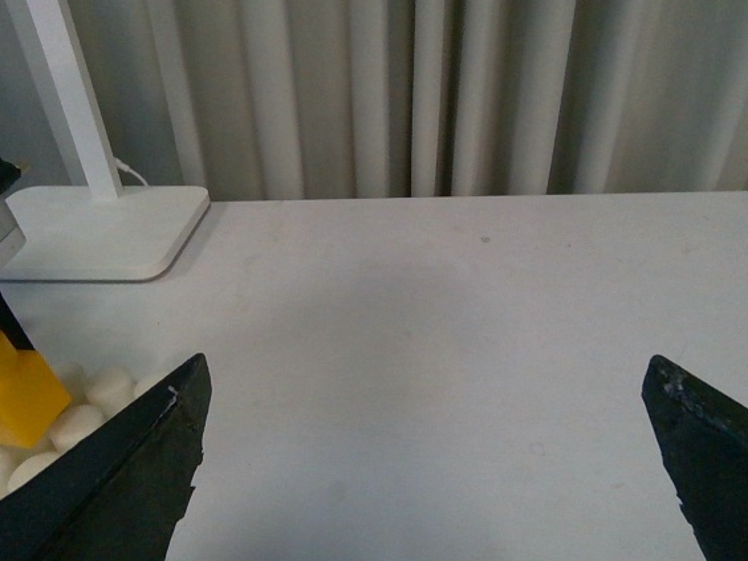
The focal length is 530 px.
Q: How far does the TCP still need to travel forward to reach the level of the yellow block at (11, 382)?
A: 0.09m
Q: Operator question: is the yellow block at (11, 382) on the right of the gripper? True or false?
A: false
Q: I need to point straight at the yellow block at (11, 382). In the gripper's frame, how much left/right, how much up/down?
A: left 0.16m and down 0.09m
